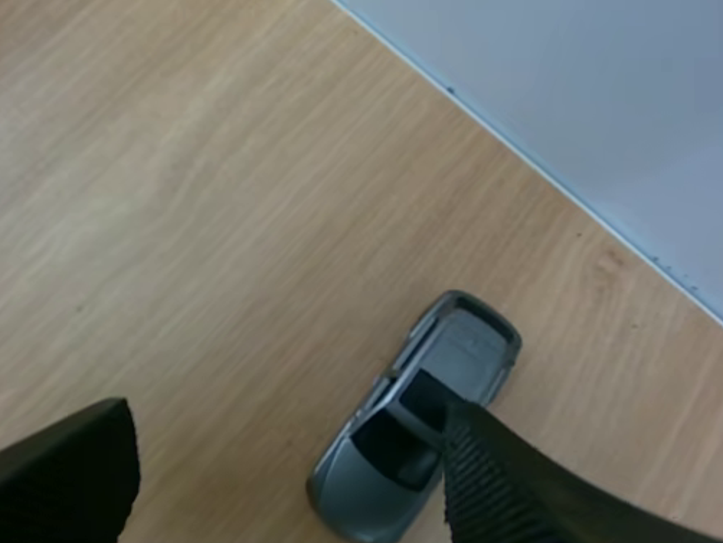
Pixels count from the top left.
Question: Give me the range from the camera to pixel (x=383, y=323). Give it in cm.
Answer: 16 cm

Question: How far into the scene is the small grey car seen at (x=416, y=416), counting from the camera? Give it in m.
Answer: 0.13 m

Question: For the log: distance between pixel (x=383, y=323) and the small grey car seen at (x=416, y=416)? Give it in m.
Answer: 0.03 m

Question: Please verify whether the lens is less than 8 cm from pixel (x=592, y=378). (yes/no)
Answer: no

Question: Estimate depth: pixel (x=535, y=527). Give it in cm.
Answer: 7 cm

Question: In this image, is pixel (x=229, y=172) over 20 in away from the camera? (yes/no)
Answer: no

